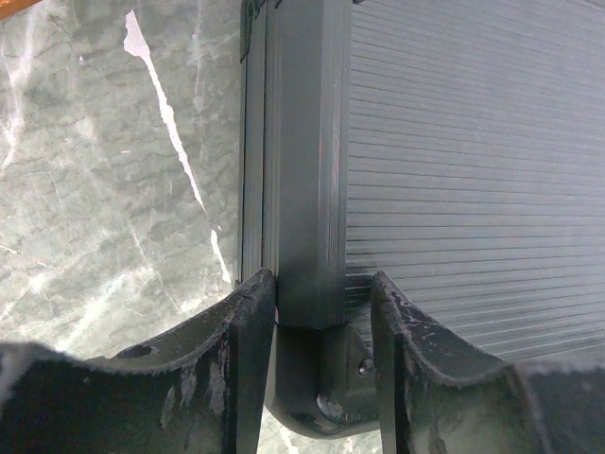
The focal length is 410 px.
| range to point (372, 217) | 0.146 metres |
| camera range to point (577, 304) | 0.187 metres |
| range to point (431, 105) | 0.153 metres |
| distance camera to point (449, 126) | 0.156 metres |
